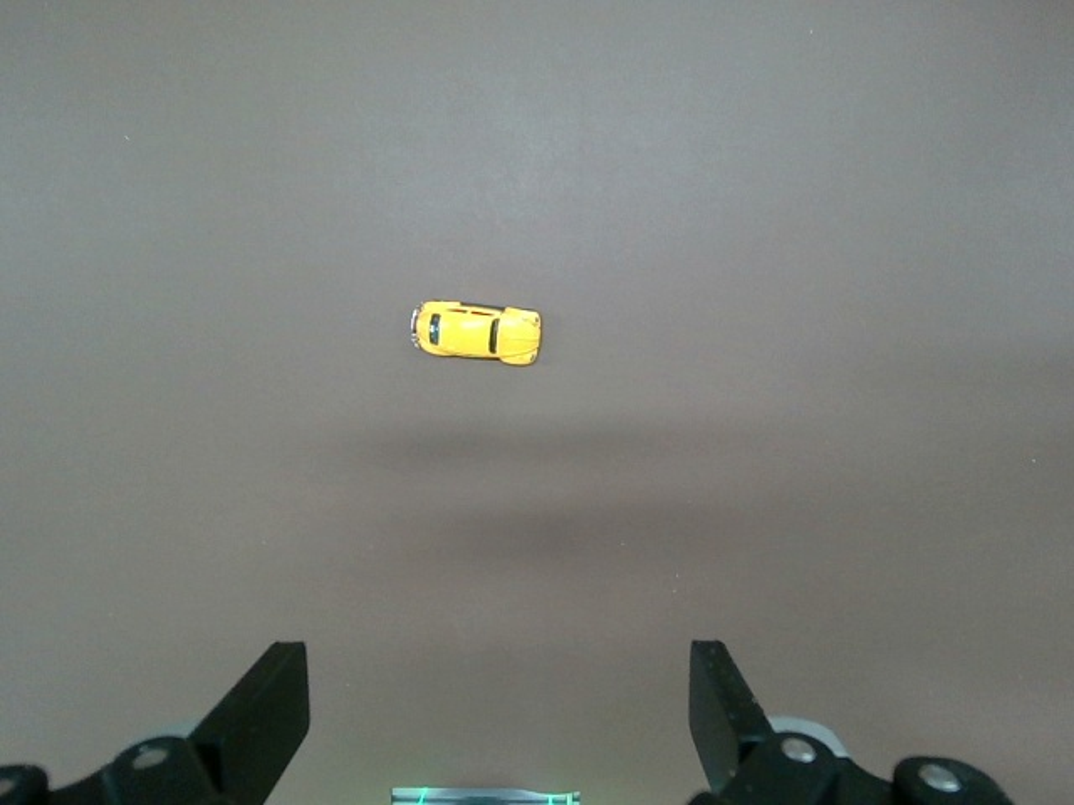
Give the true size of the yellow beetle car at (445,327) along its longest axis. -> 4.2 inches
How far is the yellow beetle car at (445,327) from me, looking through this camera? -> 21.1 inches
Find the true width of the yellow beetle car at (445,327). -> 1.8 inches
